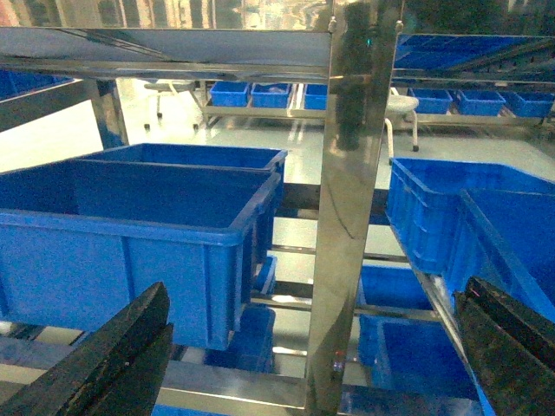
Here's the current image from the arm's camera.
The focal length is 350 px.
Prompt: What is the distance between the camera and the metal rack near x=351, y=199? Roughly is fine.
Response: 0.25 metres

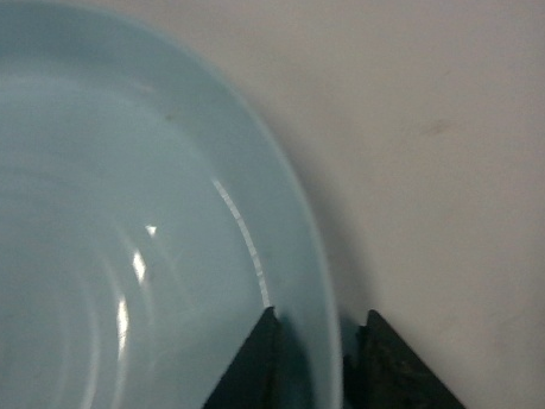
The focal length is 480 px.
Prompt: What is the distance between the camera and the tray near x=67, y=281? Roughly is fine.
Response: 0.11 metres

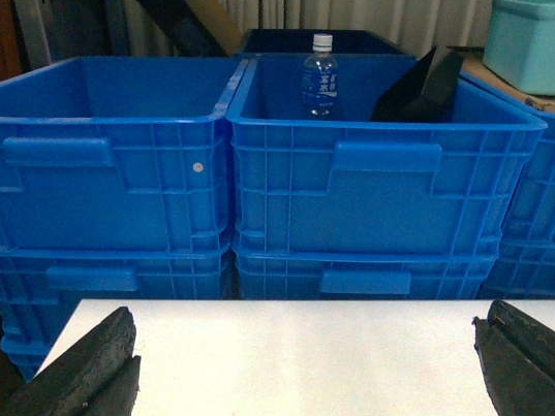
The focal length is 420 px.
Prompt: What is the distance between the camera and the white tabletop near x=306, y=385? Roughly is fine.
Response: 0.38 metres

